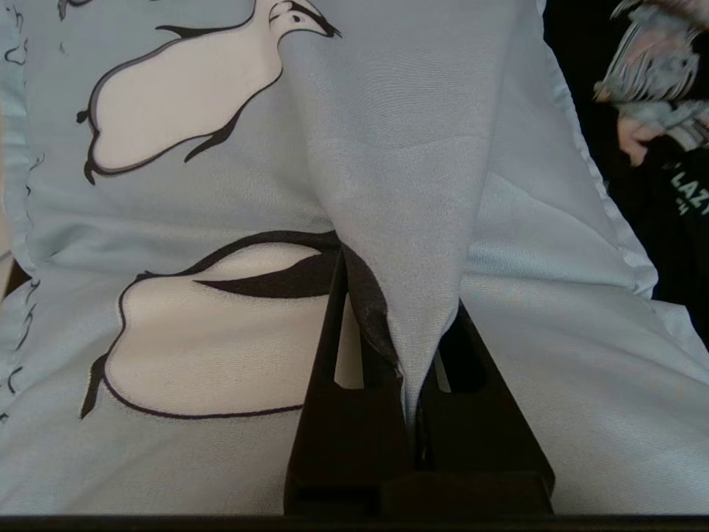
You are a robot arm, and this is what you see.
Checking point column 1, row 284 against point column 694, row 113, the one with less depth is point column 1, row 284.
Point column 611, row 66 has a depth from the camera of 36.9 centimeters.
Seen from the camera, point column 622, row 188 lies at a depth of 38.7 centimeters.
The actual distance between point column 1, row 284 and point column 669, row 26 is close to 52.7 centimeters.
